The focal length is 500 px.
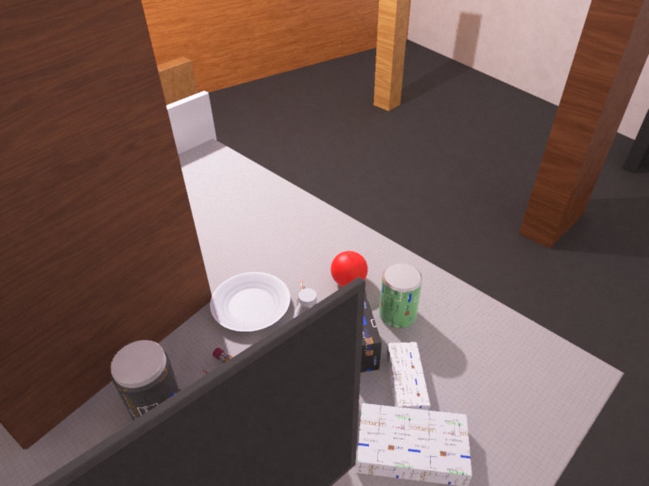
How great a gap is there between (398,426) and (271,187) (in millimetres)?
750

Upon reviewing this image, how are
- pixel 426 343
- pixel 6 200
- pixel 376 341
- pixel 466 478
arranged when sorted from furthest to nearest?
1. pixel 426 343
2. pixel 376 341
3. pixel 466 478
4. pixel 6 200

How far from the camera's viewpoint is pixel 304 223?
1222 mm

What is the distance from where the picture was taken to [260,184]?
4.435ft

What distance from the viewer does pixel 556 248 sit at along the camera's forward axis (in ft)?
6.970

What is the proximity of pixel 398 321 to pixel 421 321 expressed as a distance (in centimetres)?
5.9

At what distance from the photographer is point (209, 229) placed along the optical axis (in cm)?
121.1

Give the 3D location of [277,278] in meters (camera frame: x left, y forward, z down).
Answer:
(0.100, 1.058, 0.074)

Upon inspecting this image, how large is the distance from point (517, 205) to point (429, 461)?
1845mm

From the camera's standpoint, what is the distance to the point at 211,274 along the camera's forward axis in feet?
3.591

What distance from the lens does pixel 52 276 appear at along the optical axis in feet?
2.349

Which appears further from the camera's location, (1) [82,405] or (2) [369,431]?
(1) [82,405]

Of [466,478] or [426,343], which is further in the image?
[426,343]

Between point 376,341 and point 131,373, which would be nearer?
point 131,373

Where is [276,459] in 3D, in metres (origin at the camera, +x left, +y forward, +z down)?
(0.046, 0.485, 0.209)

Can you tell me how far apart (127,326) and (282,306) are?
289 millimetres

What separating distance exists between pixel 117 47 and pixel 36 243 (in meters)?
0.282

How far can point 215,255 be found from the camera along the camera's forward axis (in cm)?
114.1

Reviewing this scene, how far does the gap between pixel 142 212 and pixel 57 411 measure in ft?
1.166

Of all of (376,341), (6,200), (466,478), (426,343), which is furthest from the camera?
(426,343)

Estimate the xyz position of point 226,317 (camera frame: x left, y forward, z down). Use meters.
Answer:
(0.192, 0.988, 0.147)

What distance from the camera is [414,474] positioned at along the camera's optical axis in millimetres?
744

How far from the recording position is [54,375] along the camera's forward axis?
2.589 ft
